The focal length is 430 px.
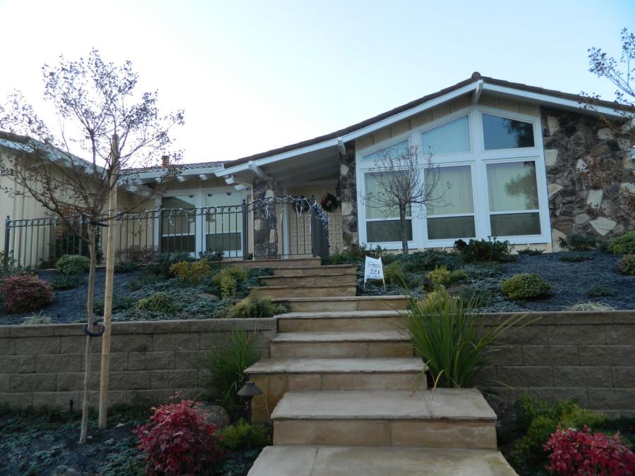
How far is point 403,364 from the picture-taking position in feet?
11.7

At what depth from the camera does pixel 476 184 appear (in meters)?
9.01

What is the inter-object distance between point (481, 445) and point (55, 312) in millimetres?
5113

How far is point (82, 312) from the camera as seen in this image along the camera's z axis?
5.33 m

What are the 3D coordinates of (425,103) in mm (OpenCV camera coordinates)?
(2243, -2809, 9008)

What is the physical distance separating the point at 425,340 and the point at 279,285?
337cm

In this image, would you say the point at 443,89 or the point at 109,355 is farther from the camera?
the point at 443,89

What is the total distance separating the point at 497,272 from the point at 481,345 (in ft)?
9.47

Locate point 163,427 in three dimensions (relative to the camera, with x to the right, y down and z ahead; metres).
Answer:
(-1.00, 1.23, 2.81)

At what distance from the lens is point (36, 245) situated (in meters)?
9.23

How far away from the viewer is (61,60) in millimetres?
3564

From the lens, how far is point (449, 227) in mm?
9078

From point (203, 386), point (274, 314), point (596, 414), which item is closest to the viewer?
point (596, 414)

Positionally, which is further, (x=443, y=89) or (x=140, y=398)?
(x=443, y=89)

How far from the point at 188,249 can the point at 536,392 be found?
31.6 ft

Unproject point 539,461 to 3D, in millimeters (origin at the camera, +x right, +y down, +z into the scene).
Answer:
(1464, 1476, 2852)

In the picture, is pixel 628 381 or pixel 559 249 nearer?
pixel 628 381

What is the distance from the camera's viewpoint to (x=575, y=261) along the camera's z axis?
661cm

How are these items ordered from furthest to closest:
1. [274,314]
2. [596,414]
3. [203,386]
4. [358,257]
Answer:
[358,257], [274,314], [203,386], [596,414]

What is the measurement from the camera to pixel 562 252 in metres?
7.88

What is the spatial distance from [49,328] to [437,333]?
3.65 meters

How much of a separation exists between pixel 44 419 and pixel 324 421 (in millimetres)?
2681

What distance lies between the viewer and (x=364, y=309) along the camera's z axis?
5.20m
